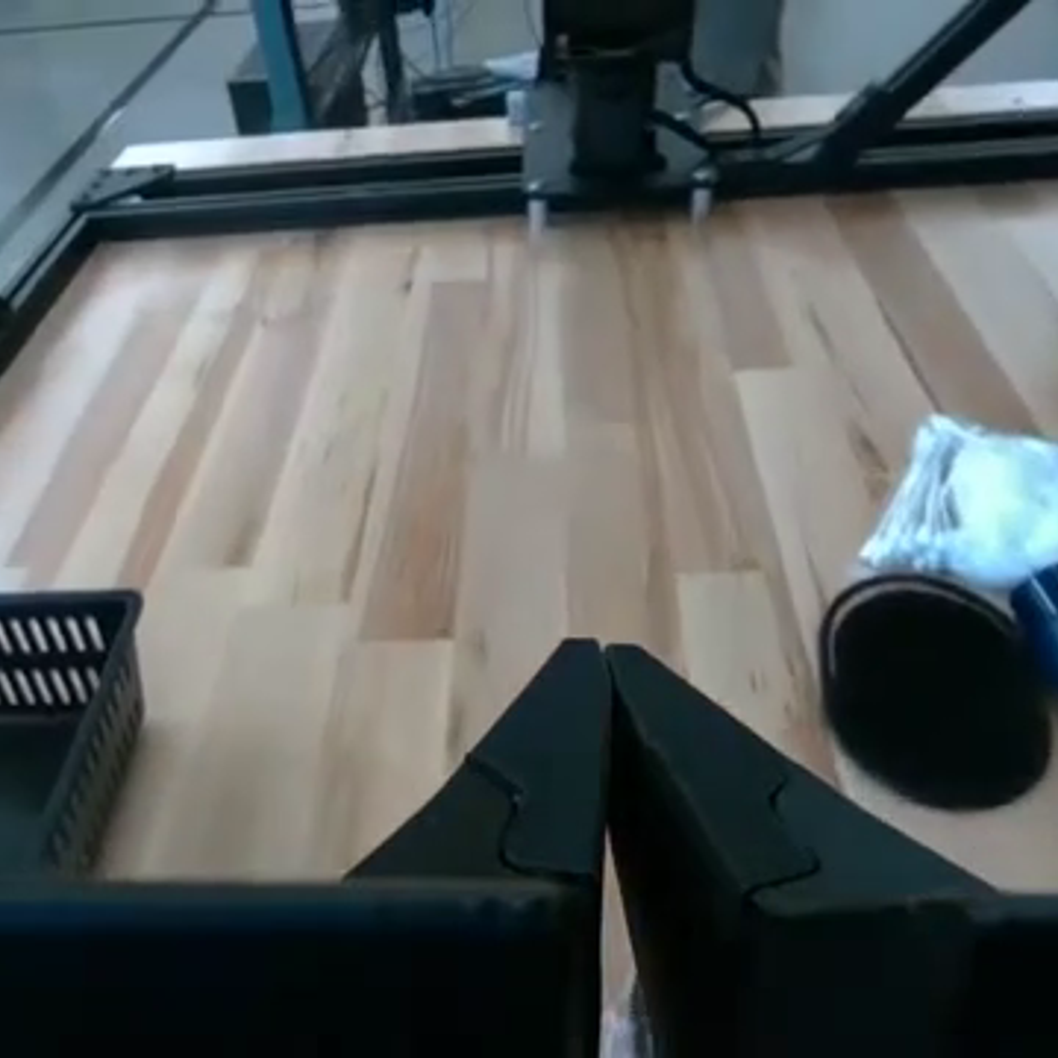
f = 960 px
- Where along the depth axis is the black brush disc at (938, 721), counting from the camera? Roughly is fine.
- The black brush disc at (938, 721) sits about 13 inches away.
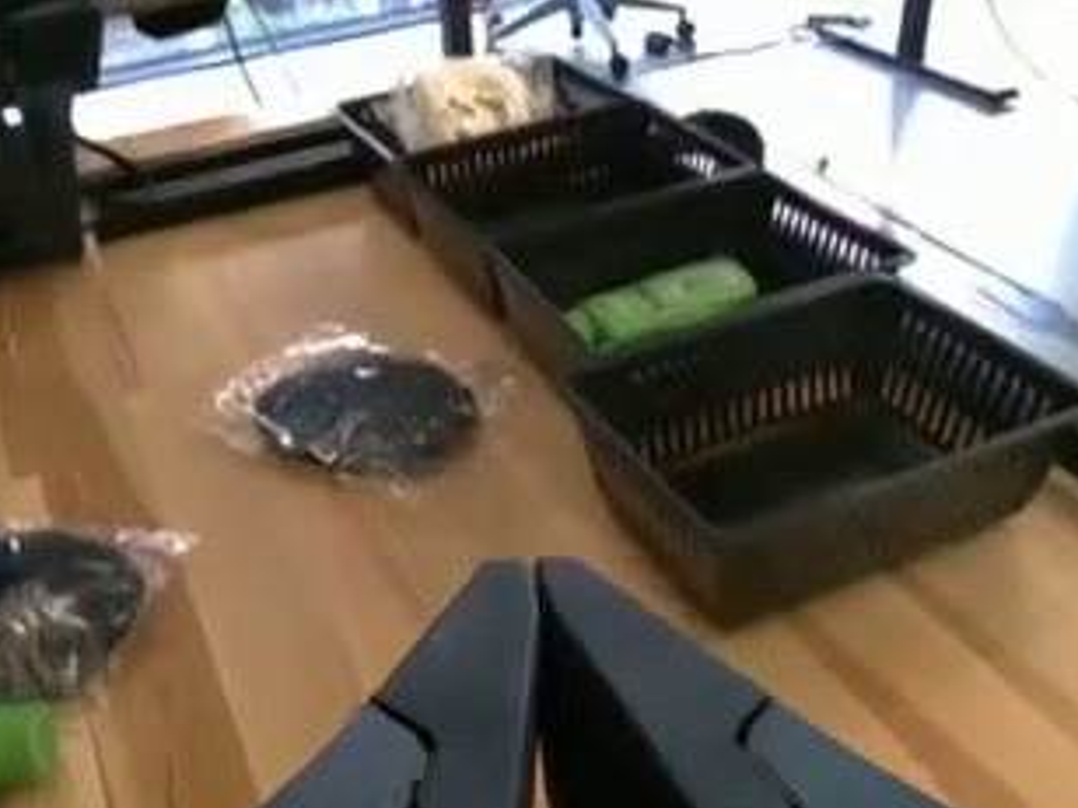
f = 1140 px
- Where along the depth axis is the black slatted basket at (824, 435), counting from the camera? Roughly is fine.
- The black slatted basket at (824, 435) sits about 18 inches away.
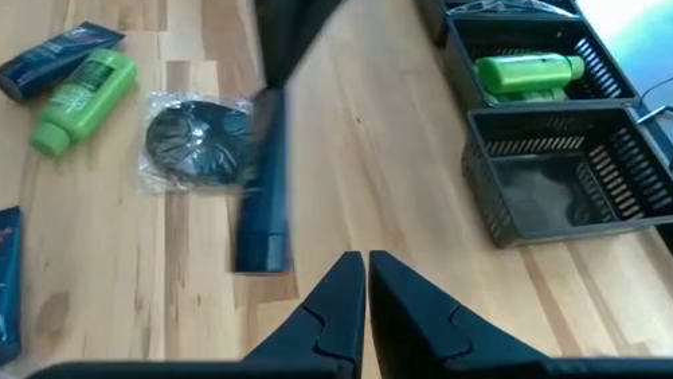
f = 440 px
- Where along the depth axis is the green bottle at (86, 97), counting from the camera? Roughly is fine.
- The green bottle at (86, 97) sits about 13 inches away.
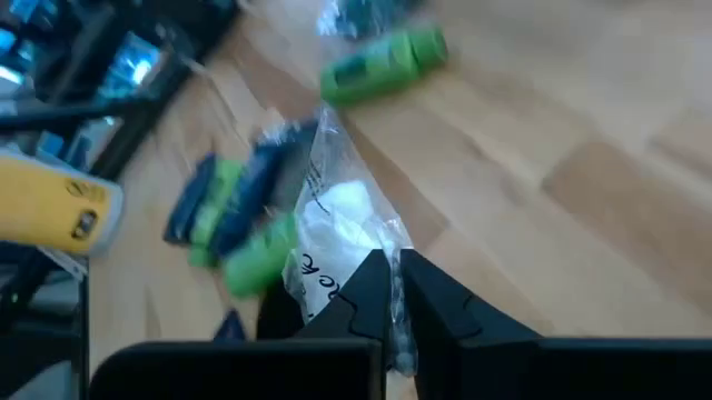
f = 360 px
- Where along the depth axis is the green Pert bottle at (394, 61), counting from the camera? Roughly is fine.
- The green Pert bottle at (394, 61) sits about 10 inches away.
